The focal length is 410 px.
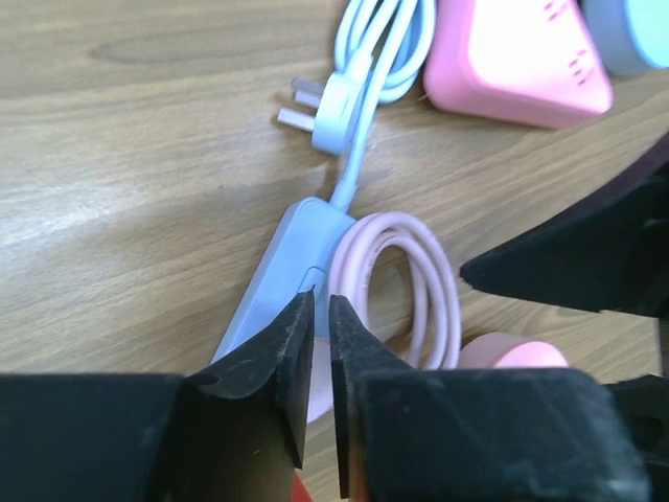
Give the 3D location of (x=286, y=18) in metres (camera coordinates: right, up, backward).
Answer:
(-0.026, 0.120, -0.205)

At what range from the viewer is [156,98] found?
0.602 feet

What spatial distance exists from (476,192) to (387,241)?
0.301ft

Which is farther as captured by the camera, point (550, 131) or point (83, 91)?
point (550, 131)

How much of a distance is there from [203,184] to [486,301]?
18.7 centimetres

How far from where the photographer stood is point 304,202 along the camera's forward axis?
187 millimetres

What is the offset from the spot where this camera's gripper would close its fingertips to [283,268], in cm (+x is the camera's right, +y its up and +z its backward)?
(-1.8, 1.1, -3.4)

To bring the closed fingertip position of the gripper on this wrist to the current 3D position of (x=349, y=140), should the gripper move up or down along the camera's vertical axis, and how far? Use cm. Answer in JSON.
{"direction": "up", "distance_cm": 7.5}

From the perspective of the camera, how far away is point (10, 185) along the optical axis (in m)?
0.164

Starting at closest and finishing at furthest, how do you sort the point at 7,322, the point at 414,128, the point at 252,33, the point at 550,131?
the point at 7,322 < the point at 252,33 < the point at 414,128 < the point at 550,131

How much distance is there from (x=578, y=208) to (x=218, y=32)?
17.6 cm

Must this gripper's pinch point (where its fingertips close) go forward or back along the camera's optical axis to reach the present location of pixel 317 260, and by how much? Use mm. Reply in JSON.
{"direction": "forward", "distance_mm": 39}

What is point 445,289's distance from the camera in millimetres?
227

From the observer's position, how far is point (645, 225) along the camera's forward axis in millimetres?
139

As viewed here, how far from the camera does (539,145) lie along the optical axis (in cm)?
27.7

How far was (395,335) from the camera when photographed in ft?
0.784

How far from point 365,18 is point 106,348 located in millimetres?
199

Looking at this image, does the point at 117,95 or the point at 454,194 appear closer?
the point at 117,95

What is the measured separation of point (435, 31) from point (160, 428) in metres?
0.226

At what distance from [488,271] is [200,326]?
0.448ft

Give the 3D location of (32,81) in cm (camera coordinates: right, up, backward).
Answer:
(-12.4, 7.2, -16.5)

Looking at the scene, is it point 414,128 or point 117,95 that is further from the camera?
point 414,128

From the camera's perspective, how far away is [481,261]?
0.179 metres

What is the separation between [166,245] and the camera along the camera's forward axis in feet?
0.619

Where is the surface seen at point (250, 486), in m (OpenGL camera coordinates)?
(-0.014, -0.037, -0.066)

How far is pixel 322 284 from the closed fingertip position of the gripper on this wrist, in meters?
0.041

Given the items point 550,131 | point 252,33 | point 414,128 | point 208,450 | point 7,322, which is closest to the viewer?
point 208,450
